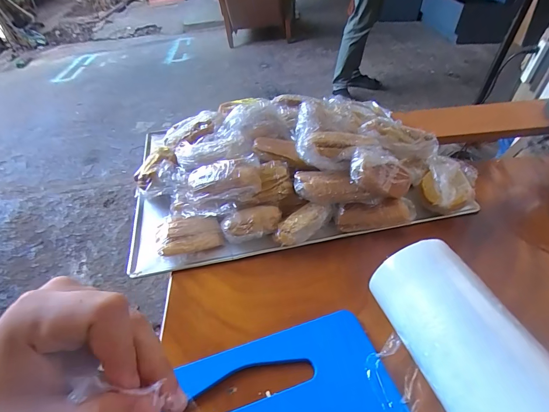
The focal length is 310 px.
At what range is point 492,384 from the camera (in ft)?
0.664

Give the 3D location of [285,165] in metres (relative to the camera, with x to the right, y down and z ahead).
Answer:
(0.013, -0.051, 0.394)

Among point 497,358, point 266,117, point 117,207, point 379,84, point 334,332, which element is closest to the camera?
point 497,358

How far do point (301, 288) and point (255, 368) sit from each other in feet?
0.306

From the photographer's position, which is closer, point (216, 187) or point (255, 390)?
point (255, 390)

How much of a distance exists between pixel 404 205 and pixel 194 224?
0.260m

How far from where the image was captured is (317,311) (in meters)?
0.324

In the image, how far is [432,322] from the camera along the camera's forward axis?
0.786 feet

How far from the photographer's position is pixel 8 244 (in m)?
1.300

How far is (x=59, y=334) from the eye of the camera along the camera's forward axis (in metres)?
0.147

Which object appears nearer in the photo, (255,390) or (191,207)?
(255,390)

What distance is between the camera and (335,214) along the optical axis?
39.1 cm

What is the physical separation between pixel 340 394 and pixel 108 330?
201 millimetres

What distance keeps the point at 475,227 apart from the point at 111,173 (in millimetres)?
1899

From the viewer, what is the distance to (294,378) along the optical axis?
0.280 meters

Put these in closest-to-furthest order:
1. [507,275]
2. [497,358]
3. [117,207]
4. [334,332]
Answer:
[497,358] < [334,332] < [507,275] < [117,207]

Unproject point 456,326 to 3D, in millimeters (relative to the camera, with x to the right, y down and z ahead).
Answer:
(133, 88, 228)

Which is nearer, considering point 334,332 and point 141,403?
point 141,403

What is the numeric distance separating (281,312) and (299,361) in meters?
0.052

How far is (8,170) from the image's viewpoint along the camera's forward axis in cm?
199.1

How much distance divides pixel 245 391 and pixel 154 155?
1.062 feet

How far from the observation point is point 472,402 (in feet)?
0.677

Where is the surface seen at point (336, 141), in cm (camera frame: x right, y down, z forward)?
(7.4, -7.6, 36.9)
